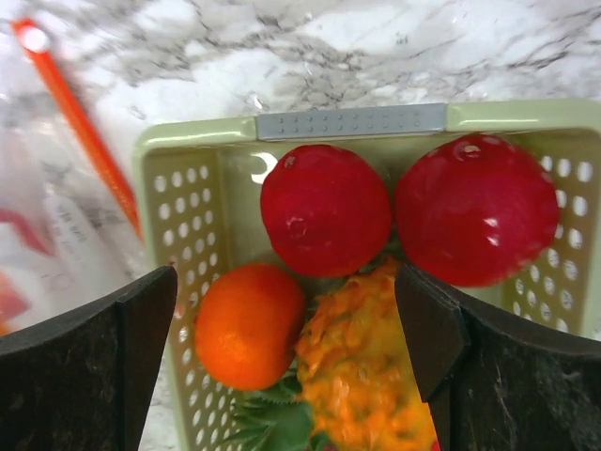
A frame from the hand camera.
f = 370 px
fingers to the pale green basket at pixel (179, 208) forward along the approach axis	6.0 centimetres
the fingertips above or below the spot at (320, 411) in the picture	above
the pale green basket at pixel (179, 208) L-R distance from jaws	6.1 centimetres to the left
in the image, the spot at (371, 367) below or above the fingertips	below
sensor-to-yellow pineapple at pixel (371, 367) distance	17.8 centimetres
